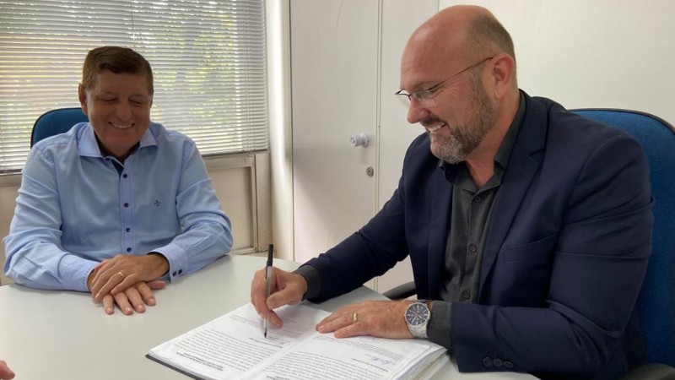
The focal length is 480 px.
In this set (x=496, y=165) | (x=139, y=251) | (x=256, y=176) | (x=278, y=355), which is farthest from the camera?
(x=256, y=176)

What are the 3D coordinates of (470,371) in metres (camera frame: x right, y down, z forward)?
(0.24, 0.32, 0.86)

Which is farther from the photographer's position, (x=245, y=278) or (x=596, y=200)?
(x=245, y=278)

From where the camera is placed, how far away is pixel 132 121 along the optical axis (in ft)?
5.11

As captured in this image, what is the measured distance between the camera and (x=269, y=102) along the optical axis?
129 inches

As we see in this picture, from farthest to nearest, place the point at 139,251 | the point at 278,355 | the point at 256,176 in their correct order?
the point at 256,176 → the point at 139,251 → the point at 278,355

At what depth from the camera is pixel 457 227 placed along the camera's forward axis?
1170mm

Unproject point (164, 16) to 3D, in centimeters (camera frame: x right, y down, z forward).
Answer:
(-101, -101, 282)

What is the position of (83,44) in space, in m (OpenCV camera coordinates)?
(-1.38, -0.79, 2.63)

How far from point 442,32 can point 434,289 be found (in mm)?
622

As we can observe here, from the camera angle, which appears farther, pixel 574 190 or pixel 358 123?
pixel 358 123

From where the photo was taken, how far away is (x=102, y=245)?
151 centimetres

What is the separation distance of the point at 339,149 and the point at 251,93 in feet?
3.19

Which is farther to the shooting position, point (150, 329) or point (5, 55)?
point (5, 55)

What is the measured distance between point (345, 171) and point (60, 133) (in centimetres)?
131

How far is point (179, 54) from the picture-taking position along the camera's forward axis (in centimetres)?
290

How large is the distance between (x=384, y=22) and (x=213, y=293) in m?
1.41

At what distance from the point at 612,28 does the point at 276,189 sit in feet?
7.91

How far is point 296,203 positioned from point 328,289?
1.96m

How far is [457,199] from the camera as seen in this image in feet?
3.90

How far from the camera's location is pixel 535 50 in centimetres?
150

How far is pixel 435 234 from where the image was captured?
120 cm

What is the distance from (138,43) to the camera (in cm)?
278
